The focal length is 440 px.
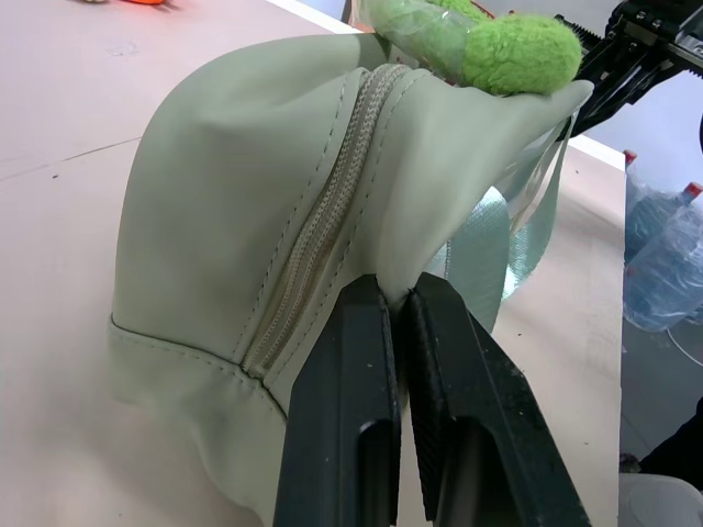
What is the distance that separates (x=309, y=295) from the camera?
4.27 inches

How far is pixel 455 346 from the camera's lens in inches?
2.68

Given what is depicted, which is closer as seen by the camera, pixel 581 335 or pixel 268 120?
pixel 268 120

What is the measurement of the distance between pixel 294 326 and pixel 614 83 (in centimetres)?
25.0

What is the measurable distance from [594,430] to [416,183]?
0.226 metres

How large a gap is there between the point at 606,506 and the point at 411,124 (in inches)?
8.58

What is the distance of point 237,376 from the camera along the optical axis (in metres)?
0.120

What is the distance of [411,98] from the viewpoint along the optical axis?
9.8 centimetres

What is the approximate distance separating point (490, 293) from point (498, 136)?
4.7cm

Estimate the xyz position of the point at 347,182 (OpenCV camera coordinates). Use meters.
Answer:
(-0.001, -0.019, 0.100)

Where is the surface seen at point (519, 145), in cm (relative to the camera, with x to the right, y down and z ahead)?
(4.1, -3.0, 10.9)

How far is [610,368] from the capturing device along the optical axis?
288 millimetres

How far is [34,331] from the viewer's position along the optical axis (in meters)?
0.188

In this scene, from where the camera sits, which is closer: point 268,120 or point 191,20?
point 268,120

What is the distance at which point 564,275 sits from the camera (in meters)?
0.363

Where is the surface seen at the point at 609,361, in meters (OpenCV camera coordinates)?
(0.174, 0.065, 0.293)

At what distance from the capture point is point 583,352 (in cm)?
29.3

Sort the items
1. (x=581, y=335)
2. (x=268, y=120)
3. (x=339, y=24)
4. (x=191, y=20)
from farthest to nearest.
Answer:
(x=339, y=24) → (x=191, y=20) → (x=581, y=335) → (x=268, y=120)

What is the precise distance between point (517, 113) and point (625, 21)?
8.09 inches

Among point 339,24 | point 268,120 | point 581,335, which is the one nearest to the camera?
point 268,120

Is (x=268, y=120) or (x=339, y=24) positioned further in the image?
(x=339, y=24)

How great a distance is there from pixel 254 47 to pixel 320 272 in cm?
6.0

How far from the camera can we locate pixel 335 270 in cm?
10.5
